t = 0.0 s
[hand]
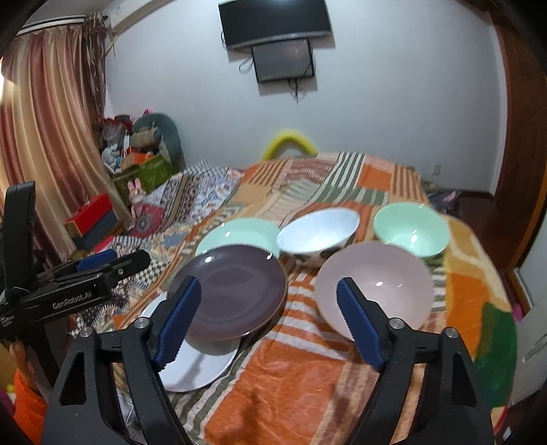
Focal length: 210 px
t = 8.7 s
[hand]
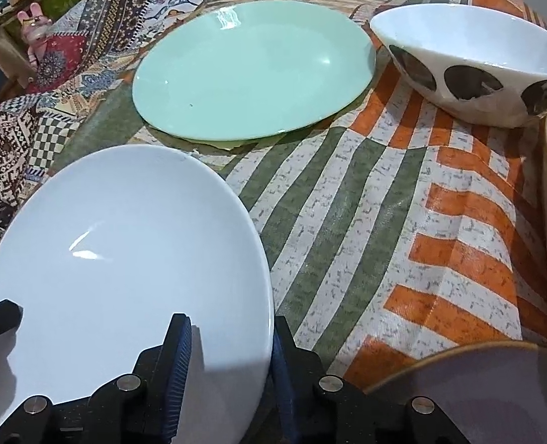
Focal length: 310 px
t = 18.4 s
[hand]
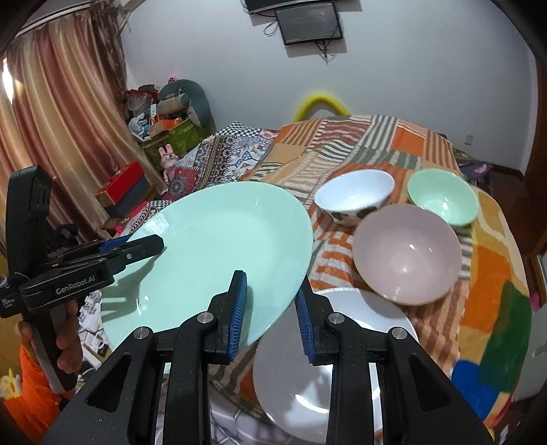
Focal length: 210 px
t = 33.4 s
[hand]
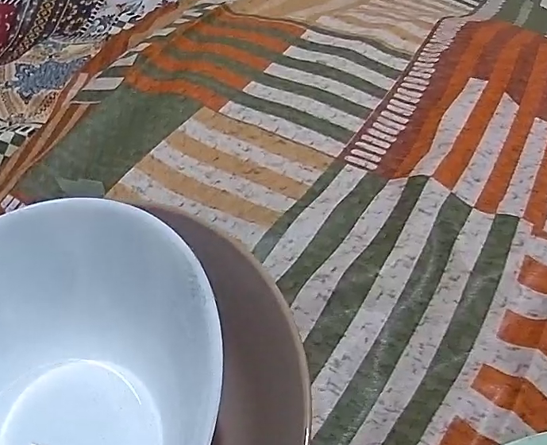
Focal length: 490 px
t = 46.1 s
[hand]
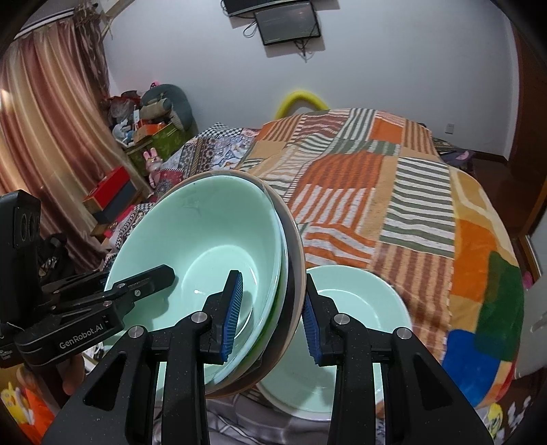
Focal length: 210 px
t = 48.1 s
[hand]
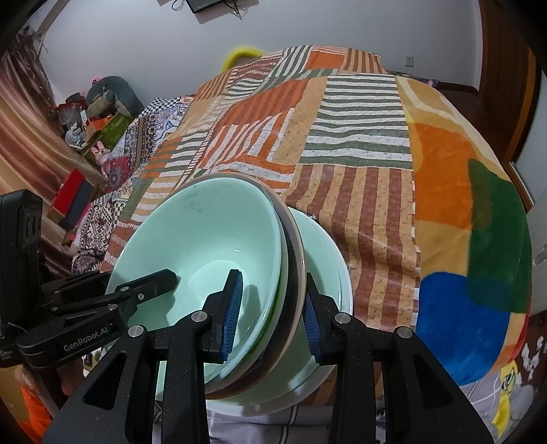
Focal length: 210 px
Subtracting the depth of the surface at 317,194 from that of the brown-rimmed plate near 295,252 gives -3.9 in.
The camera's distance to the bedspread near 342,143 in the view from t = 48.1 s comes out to 8.9 in.
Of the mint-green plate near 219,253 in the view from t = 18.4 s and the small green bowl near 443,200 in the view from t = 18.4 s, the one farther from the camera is the small green bowl.
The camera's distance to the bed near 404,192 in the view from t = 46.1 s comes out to 13.2 in.
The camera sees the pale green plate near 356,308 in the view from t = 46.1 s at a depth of 9.0 in.
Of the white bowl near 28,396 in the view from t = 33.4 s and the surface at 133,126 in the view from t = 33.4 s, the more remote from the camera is the surface at 133,126 in the view from t = 33.4 s.
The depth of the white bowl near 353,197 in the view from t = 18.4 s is 15.0 in.
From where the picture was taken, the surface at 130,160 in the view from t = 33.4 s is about 10.2 in away.
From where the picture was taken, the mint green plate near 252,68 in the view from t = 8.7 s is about 8.6 in away.
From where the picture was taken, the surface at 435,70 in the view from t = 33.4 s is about 11.7 in away.
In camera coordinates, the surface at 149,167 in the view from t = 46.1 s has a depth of 37.8 in.
